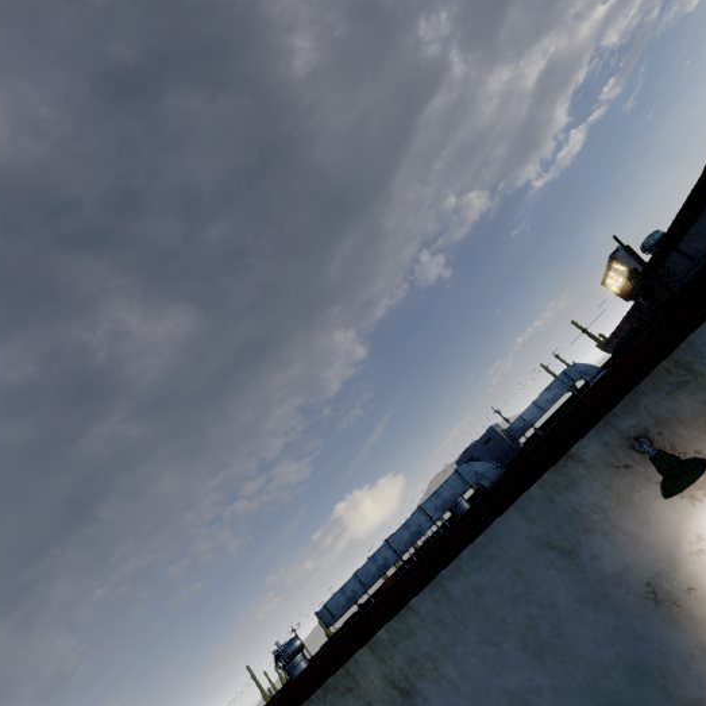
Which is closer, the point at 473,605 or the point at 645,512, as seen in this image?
the point at 645,512

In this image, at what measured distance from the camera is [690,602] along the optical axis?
3.78m

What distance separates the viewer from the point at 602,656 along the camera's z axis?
403 cm

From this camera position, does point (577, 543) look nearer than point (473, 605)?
Yes

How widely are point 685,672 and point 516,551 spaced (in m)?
1.61

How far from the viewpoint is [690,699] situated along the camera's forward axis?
372 centimetres

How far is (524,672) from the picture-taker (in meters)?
4.31

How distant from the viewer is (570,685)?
13.5ft

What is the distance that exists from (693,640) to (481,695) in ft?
6.90

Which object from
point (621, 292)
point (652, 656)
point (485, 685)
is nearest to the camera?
point (652, 656)

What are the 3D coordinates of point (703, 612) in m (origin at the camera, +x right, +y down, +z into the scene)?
(3.09, 2.28, 3.73)

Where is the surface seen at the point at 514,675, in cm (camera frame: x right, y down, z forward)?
(167, 332, 435)

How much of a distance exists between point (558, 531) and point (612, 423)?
1.20 m

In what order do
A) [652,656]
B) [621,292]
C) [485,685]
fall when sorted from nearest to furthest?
1. [652,656]
2. [485,685]
3. [621,292]

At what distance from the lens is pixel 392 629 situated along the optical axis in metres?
4.96

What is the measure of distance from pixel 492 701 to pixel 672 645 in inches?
72.7

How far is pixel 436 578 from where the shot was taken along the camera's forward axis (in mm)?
4779

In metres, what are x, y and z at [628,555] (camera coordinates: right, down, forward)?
(2.59, 1.91, 4.01)

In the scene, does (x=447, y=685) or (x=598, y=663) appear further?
(x=447, y=685)

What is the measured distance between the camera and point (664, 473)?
11.4 ft

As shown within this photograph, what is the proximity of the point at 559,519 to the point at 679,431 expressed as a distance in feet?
4.48

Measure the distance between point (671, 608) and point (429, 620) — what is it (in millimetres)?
2324

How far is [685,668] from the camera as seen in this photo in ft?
12.3
